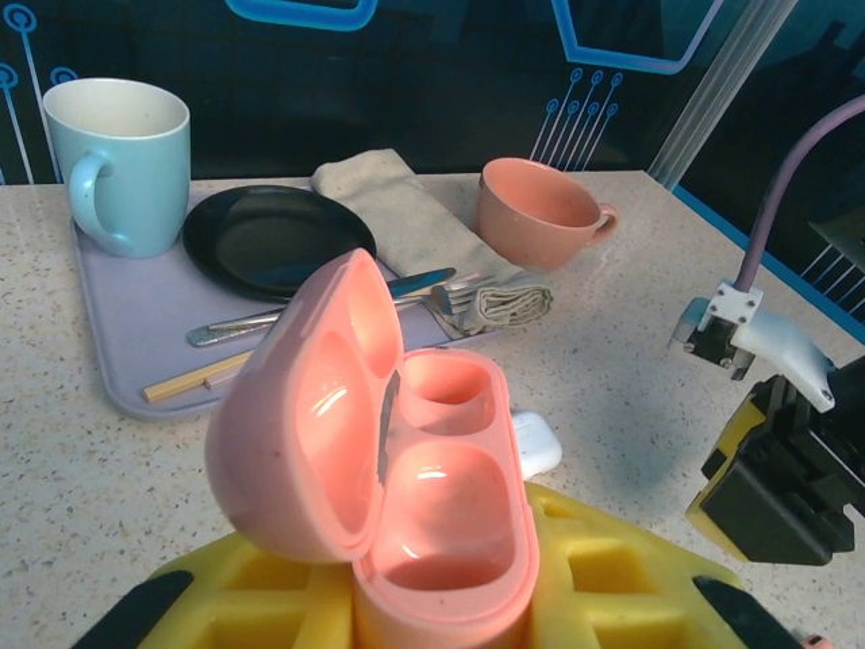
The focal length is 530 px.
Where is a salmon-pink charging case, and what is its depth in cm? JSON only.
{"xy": [368, 453], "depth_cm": 6.8}
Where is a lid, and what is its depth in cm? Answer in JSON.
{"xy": [295, 440], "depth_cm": 5.3}
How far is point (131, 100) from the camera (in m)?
0.366
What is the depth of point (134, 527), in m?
0.263
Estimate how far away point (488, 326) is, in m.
0.405
